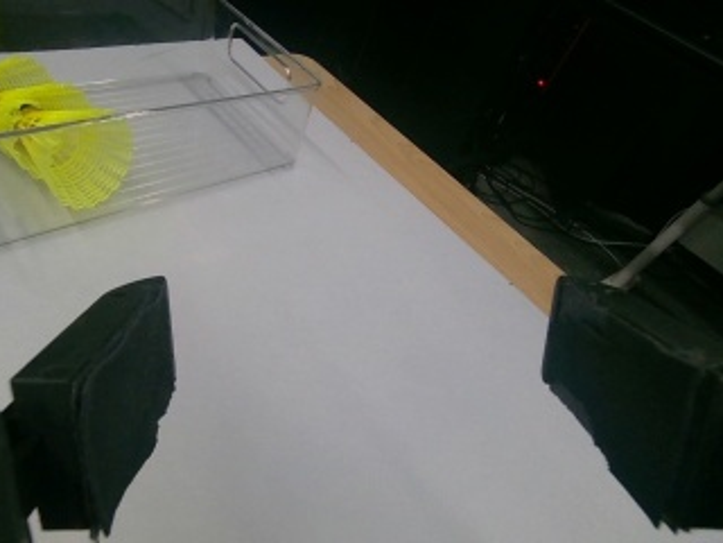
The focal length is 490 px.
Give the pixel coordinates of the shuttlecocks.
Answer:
(35,118)

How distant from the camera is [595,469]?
12.46 inches

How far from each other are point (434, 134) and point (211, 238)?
1334 millimetres

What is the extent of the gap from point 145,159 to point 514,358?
0.929ft

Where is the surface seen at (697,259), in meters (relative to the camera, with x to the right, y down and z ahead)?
(1.075, -0.040, 1.682)

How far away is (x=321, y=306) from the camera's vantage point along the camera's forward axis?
32.7cm

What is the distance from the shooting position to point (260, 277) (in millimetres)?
325

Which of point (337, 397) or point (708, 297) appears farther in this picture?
point (708, 297)

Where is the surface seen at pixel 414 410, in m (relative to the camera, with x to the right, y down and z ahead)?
(0.031, 0.083, 0.298)

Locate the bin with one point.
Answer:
[272,71]

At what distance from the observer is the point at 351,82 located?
1.531 meters

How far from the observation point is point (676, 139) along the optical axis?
1503mm

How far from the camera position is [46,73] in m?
0.308

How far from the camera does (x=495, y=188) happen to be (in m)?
1.849

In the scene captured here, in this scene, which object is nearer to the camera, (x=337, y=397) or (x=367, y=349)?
(x=337, y=397)

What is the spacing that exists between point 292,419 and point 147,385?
198mm

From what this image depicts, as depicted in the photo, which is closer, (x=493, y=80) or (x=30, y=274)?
(x=30, y=274)

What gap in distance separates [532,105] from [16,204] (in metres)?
1.941

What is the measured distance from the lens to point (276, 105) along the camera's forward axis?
0.346 meters
